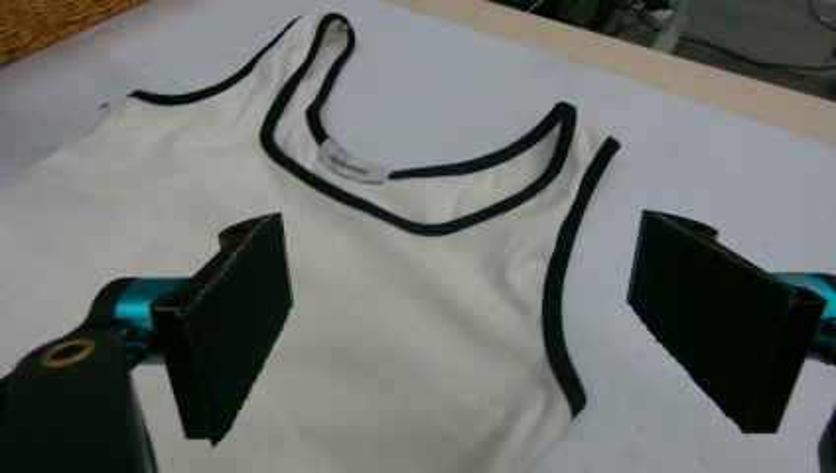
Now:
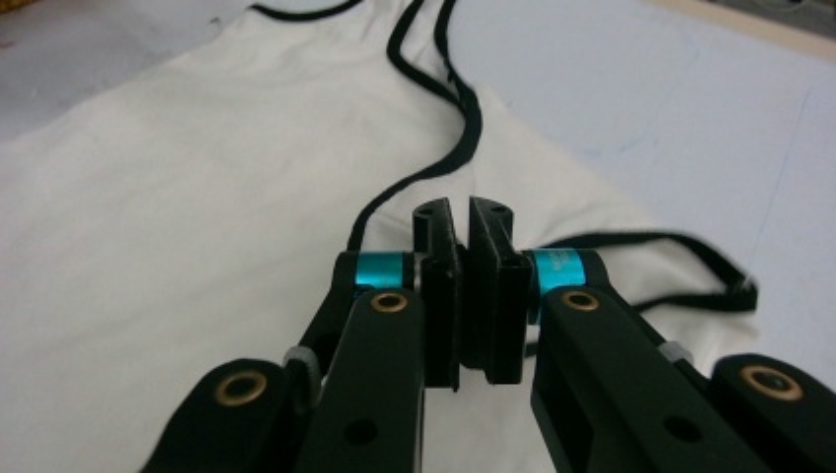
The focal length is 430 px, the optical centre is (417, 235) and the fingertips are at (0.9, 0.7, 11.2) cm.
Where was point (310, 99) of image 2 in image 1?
[176, 191]
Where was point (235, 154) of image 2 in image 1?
[92, 260]
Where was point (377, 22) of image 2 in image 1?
[256, 98]
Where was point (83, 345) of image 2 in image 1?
out of view
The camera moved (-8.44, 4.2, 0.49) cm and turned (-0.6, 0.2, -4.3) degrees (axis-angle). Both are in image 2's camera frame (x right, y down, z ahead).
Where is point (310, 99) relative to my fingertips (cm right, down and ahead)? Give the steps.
Same point in image 1: (176, 191)
Lens distortion: small
Corrected for the turn = (176, 191) rotated by (0.6, -0.2, 4.3) degrees = (178, 168)
Disparity in x = 178 - 310 = -132 px
Pixels from centre = 178 - 417 = -239 px
Depth = (focal length · move right - pixels from centre · move ahead) / disparity = (430 · (-8.44) - (-239) · 0.49) / (-132) = (-3629.2 - (-117.11)) / (-132) = -3512.09 / (-132) = 26.6 cm
Right of the camera = (x - centre x) · depth / focal length = (310 - 417) · 26.6 / 430 = -6.6 cm
Down from the camera = (y - centre y) · depth / focal length = (99 - 235) · 26.6 / 430 = -8.4 cm
From the fingertips = (right, down, depth) - fingertips = (-6.6, -8.4, 26.6) - (0.9, 0.7, 11.2) = (-7.5, -9.1, 15.4) cm
Between the fingers? no
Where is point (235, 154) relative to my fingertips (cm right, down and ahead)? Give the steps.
Same point in image 1: (92, 260)
Lens distortion: small
Corrected for the turn = (92, 260) rotated by (0.6, -0.2, 4.3) degrees = (89, 231)
Disparity in x = 89 - 235 = -146 px
Pixels from centre = 89 - 417 = -328 px
Depth = (focal length · move right - pixels from centre · move ahead) / disparity = (430 · (-8.44) - (-328) · 0.49) / (-146) = (-3629.2 - (-160.72)) / (-146) = -3468.48 / (-146) = 23.8 cm
Right of the camera = (x - centre x) · depth / focal length = (235 - 417) · 23.8 / 430 = -10.1 cm
Down from the camera = (y - centre y) · depth / focal length = (154 - 235) · 23.8 / 430 = -4.5 cm
From the fingertips = (right, down, depth) - fingertips = (-10.1, -4.5, 23.8) - (0.9, 0.7, 11.2) = (-11.0, -5.2, 12.6) cm
Between the fingers? no
